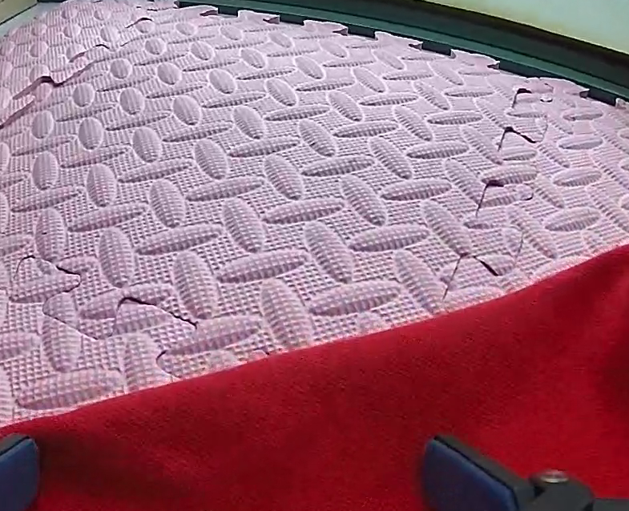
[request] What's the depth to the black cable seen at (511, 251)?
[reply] I'd need a view that shows the black cable, and this one doesn't.
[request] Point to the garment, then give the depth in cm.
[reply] (472, 383), 16cm
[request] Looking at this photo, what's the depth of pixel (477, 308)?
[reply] Measured from the camera, pixel (477, 308) is 17cm away.
